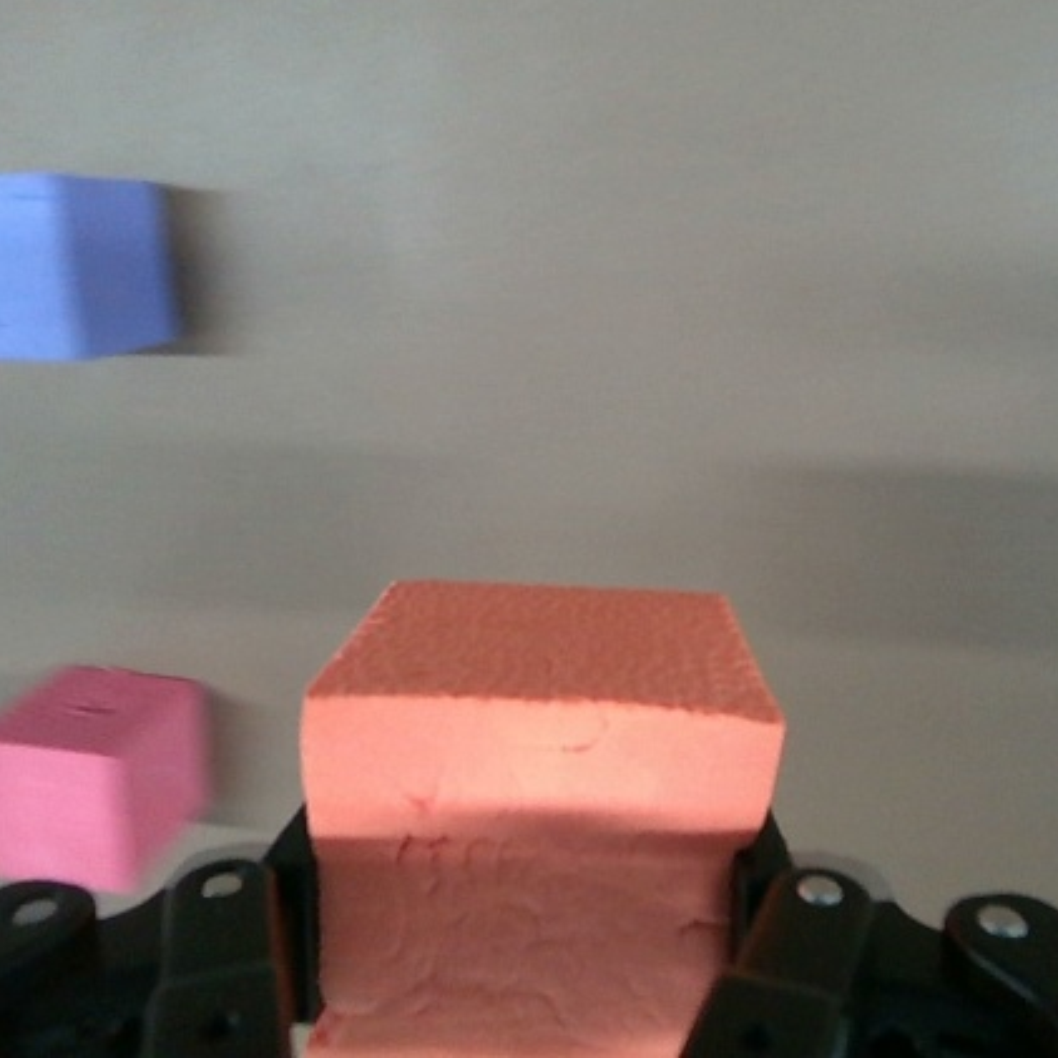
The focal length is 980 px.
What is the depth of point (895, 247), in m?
0.331
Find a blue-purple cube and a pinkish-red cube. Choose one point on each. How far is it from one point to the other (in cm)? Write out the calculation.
Blue-purple cube: at (49, 267), depth ≈ 30.4 cm
Pinkish-red cube: at (86, 775), depth ≈ 35.2 cm
Gap across the image ≈ 17.6 cm
Depth gap = 35.2 - 30.4 = 4.8 cm
Distance = √(gap across the image² + depth gap²) = √(17.6² + 4.8²) = 18.2 cm
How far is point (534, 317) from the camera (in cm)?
35.1
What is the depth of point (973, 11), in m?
0.310
